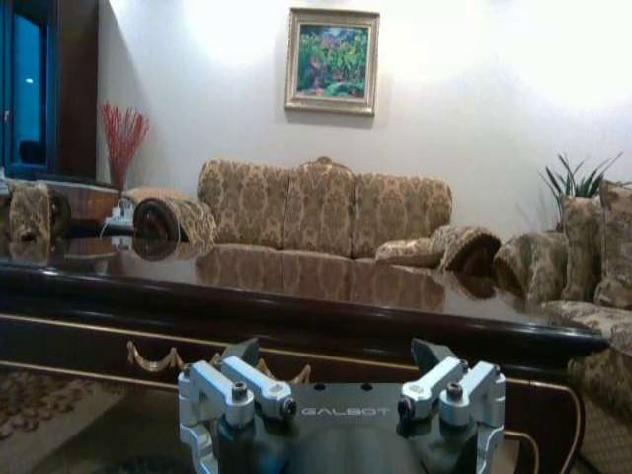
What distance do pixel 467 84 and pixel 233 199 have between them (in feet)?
7.138

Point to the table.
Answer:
(296,286)

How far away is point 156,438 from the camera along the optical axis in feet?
3.913

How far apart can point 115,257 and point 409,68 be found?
8.582 ft

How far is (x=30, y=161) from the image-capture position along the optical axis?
270.0 centimetres

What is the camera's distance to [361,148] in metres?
2.908

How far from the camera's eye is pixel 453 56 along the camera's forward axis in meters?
2.823

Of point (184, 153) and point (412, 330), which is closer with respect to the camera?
point (412, 330)

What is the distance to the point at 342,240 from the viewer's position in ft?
8.450

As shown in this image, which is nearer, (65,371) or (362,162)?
(65,371)

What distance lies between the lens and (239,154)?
2974mm

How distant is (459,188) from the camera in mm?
2857

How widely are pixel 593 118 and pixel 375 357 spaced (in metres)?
3.173

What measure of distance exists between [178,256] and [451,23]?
2776 millimetres

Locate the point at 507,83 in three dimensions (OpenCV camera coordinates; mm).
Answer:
(1654, -1036, 2803)

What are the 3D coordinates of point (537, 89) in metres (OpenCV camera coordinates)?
(1.915, -0.992, 2.789)

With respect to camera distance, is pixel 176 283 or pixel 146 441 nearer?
pixel 176 283

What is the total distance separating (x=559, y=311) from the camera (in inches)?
53.72
